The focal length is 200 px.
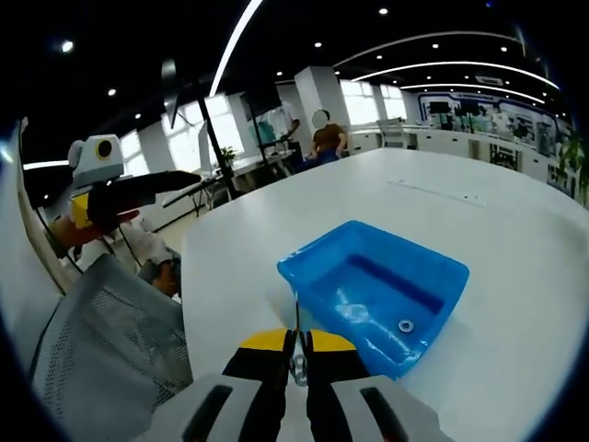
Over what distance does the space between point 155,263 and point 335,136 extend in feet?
7.196

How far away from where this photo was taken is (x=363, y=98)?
13.724ft

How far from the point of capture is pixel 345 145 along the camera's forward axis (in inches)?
80.34

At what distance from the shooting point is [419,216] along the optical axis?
314mm

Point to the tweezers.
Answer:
[298,313]

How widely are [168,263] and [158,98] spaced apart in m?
3.729

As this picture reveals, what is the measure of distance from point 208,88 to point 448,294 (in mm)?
4574

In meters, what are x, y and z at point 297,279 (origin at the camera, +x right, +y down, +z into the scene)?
(0.001, 0.043, 0.186)

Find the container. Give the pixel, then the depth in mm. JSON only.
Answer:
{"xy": [368, 277], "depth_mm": 226}

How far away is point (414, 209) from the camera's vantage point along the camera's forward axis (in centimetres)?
34.0

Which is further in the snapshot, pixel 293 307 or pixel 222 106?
pixel 222 106

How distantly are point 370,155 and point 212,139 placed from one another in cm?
80.3

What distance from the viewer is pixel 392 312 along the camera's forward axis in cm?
17.3

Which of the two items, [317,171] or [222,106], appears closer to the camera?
[317,171]

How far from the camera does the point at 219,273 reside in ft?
1.044

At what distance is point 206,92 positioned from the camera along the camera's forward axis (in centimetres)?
297.1

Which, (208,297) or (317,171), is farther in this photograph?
(317,171)

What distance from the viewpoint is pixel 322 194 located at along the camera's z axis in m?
0.529

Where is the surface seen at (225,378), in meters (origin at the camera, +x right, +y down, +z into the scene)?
(-0.025, 0.050, 0.052)
